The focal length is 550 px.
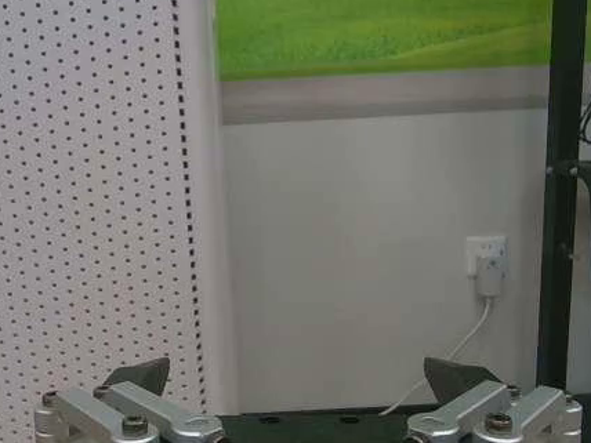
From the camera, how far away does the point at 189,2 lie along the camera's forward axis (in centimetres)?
56.7

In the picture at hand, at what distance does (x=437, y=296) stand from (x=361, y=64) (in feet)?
1.66

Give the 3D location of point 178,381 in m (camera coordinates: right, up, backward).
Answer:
(-0.133, -0.184, -0.608)

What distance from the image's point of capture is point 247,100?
1.08 metres

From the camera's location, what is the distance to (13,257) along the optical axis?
0.58m

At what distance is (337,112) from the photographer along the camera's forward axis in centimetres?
109.7

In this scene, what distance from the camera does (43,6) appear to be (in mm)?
546

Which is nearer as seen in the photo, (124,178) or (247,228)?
(124,178)

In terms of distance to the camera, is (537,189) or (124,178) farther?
(537,189)

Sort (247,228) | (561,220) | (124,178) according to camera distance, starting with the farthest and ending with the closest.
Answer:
(247,228), (561,220), (124,178)

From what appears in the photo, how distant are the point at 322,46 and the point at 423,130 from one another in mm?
261

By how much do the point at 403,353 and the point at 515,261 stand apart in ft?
1.00

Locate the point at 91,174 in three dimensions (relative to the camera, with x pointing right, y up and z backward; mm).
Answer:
(-217, 50, -572)

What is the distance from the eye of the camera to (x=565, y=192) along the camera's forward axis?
1.00 m

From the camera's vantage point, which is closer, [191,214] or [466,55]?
[191,214]

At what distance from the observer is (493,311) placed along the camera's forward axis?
3.854ft

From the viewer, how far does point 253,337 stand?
1.16 m

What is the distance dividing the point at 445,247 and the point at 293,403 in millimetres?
472

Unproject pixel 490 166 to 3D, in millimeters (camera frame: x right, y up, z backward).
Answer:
(397, 111, -1129)

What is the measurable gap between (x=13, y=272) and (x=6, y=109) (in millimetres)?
175

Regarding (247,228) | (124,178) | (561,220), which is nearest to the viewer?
(124,178)

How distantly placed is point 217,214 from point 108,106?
164 millimetres

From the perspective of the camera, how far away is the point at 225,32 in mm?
1060
